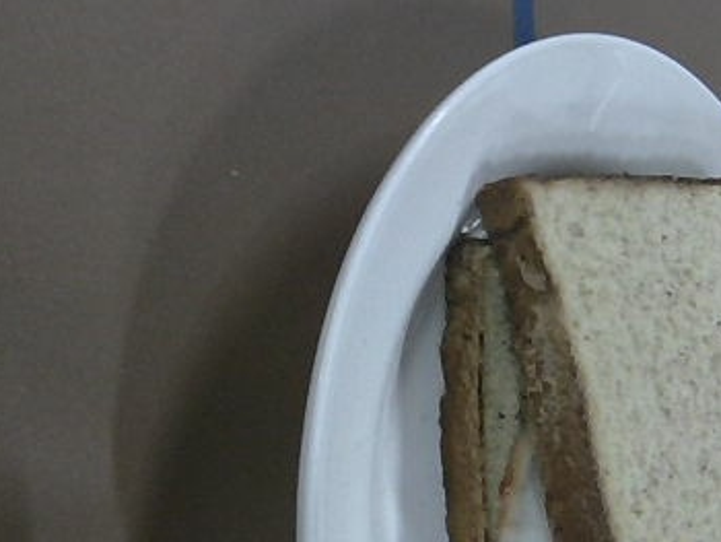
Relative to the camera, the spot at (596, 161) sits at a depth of 26.1 centimeters.
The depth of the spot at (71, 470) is 17.8 centimeters.
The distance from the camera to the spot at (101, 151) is 18.6 centimeters.
